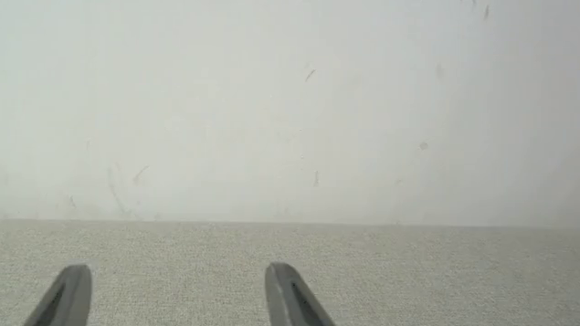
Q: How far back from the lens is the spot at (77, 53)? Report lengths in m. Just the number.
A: 0.481
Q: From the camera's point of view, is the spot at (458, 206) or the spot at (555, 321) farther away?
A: spot at (458, 206)
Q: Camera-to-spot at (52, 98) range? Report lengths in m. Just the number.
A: 0.495
